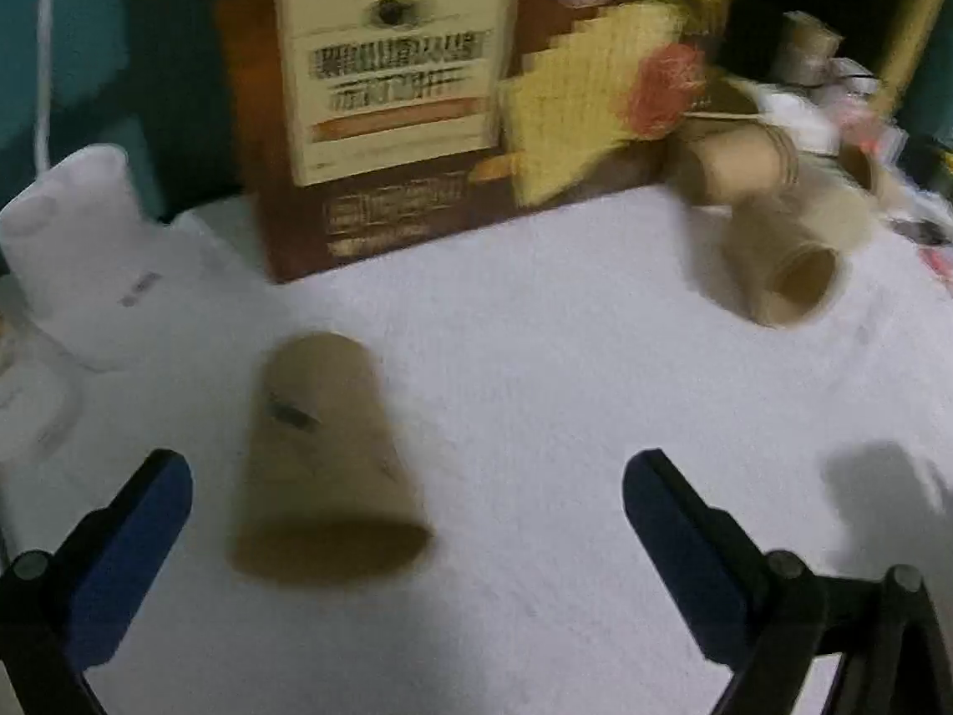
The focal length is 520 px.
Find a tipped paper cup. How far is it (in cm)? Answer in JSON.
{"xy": [328, 453], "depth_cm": 15.3}
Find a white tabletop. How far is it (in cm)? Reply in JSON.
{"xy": [537, 371], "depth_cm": 26.4}
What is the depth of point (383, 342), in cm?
27.1
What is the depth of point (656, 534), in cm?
8.6
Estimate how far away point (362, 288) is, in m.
0.296
